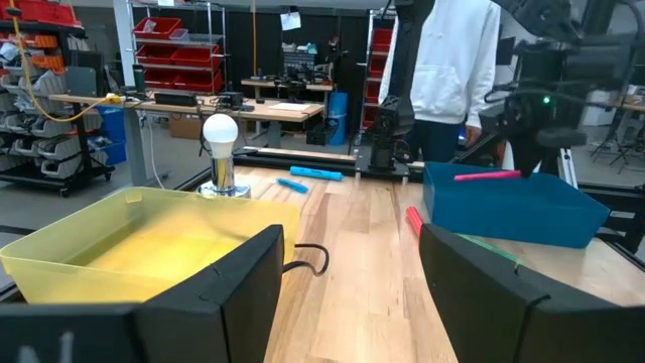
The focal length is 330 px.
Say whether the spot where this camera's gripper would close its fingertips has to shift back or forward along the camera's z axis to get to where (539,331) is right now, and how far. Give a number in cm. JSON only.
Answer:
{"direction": "back", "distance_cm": 5.3}

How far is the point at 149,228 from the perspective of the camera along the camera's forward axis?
0.478 meters

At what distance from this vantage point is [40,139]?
256.3 centimetres

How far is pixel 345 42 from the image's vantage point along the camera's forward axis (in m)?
4.482

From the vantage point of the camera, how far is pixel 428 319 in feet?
1.136

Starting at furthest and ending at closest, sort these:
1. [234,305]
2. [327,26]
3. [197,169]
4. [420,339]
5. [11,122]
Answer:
[327,26] → [197,169] → [11,122] → [420,339] → [234,305]

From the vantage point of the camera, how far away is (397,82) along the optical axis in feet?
2.266

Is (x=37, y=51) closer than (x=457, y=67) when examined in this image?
No

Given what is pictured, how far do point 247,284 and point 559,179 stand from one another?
27.96 inches

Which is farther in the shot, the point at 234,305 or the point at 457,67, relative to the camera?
the point at 457,67

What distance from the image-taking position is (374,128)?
0.736m

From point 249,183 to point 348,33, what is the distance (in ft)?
14.155

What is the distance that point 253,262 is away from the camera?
76 millimetres

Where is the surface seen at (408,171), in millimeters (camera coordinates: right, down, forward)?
(195, -30, 764)

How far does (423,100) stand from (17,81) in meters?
2.810

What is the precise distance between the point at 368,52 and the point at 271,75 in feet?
4.711

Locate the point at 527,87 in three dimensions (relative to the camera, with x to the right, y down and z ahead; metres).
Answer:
(0.313, -0.151, 0.501)

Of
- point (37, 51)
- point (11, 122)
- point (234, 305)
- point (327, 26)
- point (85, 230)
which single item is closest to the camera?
point (234, 305)

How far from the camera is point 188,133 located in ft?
13.607

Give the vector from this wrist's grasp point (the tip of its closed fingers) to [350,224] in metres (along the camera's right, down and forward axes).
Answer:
(0.031, 0.046, 0.432)

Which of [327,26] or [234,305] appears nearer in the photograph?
[234,305]

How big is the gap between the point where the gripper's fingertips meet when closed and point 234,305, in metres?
0.055

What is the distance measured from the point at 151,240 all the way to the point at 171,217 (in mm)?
41

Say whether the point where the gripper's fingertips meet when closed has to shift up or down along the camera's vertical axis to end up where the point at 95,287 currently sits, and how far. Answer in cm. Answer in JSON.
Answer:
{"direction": "down", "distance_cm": 7.5}

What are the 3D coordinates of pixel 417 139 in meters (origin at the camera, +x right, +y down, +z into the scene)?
(0.360, -0.176, 1.272)

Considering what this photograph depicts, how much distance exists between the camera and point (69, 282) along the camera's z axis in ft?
0.986

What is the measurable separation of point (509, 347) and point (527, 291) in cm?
1.2
